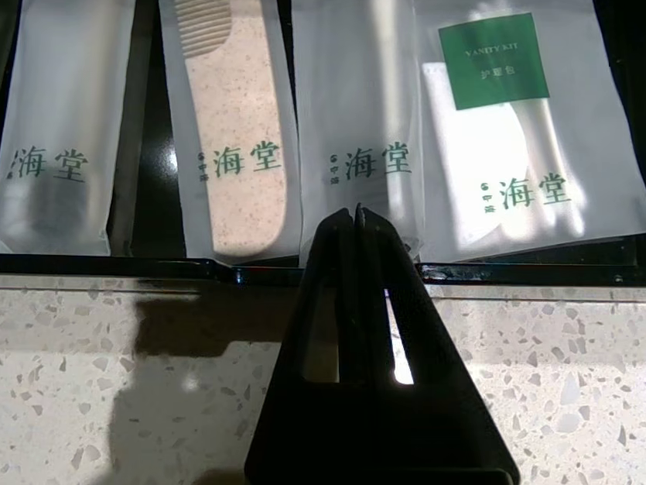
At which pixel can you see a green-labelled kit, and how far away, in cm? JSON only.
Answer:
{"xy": [512, 131], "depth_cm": 15.0}

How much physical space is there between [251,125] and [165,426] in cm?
9.6

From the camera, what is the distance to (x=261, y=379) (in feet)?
0.516

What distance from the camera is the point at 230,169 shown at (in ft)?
0.492

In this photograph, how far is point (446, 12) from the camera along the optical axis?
16.0cm

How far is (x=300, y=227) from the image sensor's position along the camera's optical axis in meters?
0.150

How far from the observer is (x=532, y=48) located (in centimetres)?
15.6

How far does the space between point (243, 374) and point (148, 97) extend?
0.098m

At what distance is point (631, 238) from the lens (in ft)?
0.501

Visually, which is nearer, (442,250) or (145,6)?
(442,250)

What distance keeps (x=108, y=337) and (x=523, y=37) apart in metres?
0.160

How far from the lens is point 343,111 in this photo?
0.492ft

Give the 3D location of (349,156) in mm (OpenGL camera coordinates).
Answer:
(8, 24, -146)

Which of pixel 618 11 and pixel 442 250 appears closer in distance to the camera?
pixel 442 250

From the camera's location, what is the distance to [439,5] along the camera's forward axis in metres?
0.161

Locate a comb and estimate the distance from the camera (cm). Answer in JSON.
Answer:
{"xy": [235, 123], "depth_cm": 15.3}

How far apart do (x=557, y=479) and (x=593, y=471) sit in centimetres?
1.1

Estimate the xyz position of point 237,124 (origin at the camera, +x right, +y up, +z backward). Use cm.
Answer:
(-2.6, 3.6, -15.3)
